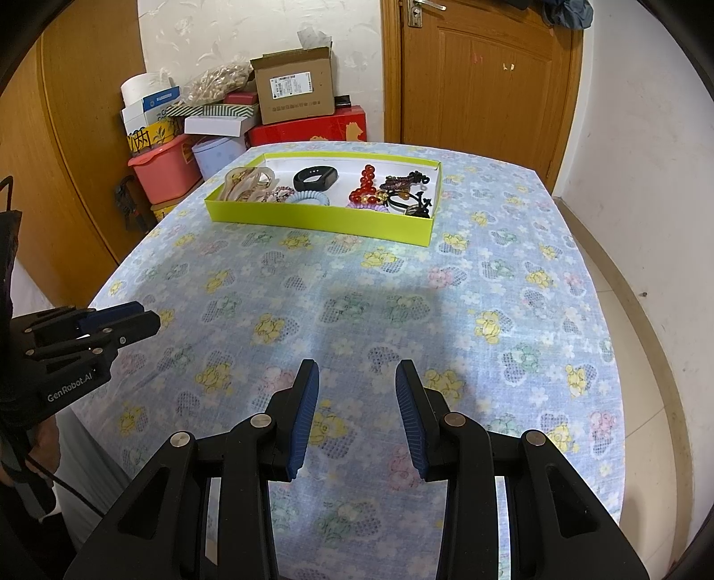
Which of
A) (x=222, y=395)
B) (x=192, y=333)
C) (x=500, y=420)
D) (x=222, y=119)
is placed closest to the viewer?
(x=500, y=420)

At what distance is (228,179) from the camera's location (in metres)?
0.30

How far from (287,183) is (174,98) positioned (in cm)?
87.5

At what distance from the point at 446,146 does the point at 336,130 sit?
0.47m

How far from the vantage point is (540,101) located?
0.74 metres

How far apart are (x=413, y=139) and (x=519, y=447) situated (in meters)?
1.12

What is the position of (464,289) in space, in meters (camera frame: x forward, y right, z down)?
(0.222, 0.093, -0.009)

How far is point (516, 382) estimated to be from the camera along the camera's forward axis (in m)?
0.16

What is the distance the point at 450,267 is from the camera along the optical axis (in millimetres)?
239

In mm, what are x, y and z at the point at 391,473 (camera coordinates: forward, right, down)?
(136, 21, 101)

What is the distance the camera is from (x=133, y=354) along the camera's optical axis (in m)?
0.19

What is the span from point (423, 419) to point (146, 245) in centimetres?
41.0

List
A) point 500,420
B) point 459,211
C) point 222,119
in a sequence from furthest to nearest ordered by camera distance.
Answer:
1. point 222,119
2. point 459,211
3. point 500,420

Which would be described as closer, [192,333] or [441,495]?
[441,495]

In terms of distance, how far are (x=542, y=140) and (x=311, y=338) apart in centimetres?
137.1

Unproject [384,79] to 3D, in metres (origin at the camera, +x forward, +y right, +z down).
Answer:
(0.768, 0.107, -0.808)

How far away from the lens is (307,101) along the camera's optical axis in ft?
2.32

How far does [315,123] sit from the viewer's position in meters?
0.76

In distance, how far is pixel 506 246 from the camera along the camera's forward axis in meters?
0.26

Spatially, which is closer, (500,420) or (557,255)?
(500,420)

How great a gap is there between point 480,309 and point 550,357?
72 mm

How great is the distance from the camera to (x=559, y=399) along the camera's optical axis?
0.15 meters

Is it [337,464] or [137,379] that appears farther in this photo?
[137,379]
